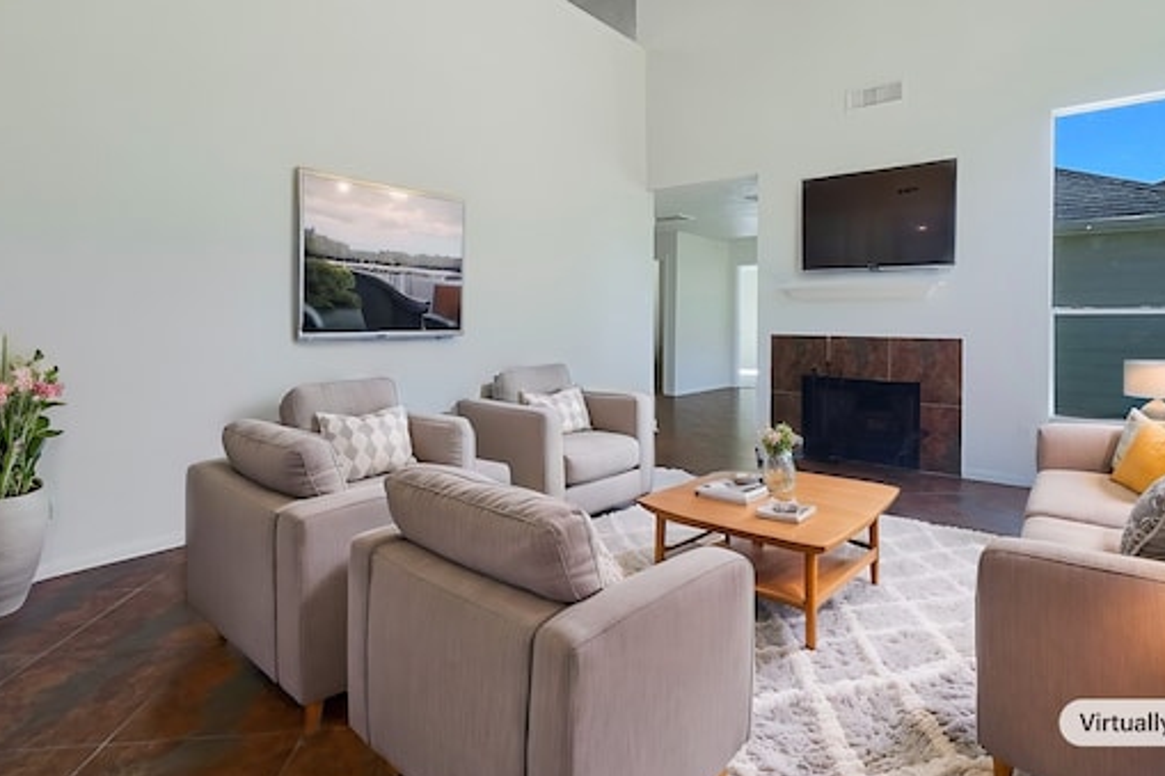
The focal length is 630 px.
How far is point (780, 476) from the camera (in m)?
2.797
